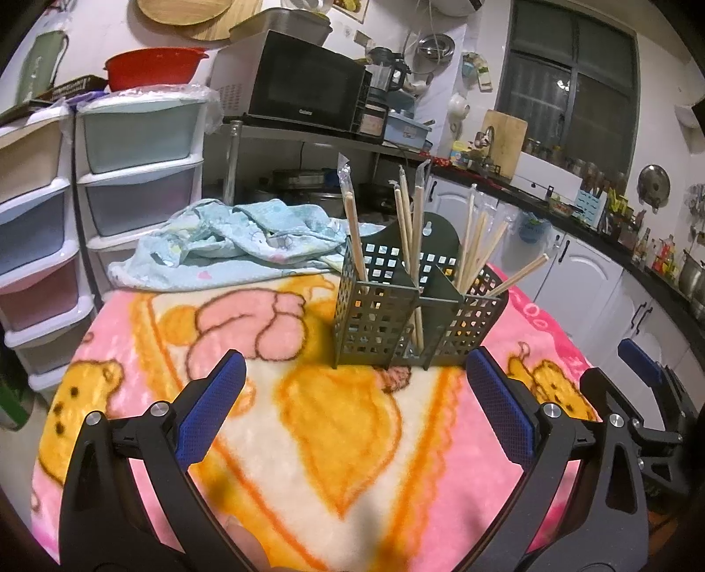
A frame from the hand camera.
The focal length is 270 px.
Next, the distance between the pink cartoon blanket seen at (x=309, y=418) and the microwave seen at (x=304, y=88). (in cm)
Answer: 78.6 cm
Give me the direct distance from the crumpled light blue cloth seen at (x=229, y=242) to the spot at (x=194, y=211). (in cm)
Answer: 21.0 cm
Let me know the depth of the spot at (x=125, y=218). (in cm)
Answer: 47.3 cm
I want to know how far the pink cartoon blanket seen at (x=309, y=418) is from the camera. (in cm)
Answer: 21.7 cm
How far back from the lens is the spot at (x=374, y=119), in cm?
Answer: 92.6 cm
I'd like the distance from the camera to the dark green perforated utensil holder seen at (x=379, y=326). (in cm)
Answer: 26.0 cm
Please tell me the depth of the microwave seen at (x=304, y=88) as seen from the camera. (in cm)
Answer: 62.3 cm
